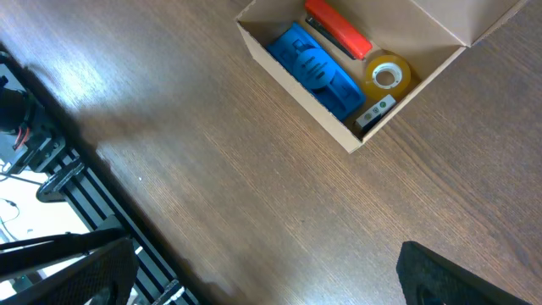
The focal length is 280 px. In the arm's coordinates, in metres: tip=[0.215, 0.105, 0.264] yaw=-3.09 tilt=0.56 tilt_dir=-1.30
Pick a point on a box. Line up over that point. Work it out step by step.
Box: at (424, 30)
Spot straight below the gripper: (296, 201)
Offset right in the image ≈ 0.137 m
Offset up in the image ≈ 0.184 m
Image right, in the arm's axes = (cos(yaw), sin(yaw)) = (cos(-3.09), sin(-3.09)) = (-0.999, -0.052)
Image up, in the arm's axes = (-sin(yaw), cos(yaw)) = (0.052, -0.999)
Move = offset right × image right + offset up × image up = 0.137 × (-0.999, -0.052) + 0.184 × (0.052, -0.999) = (-0.127, -0.191) m
New position = tip + move = (0.215, 0.105) + (-0.127, -0.191) = (0.088, -0.086) m
Distance to move = √((-0.127)² + (-0.191)²) = 0.229 m
Lined up before the move (within 0.02 m)? 0.229 ≥ 0.02, so no
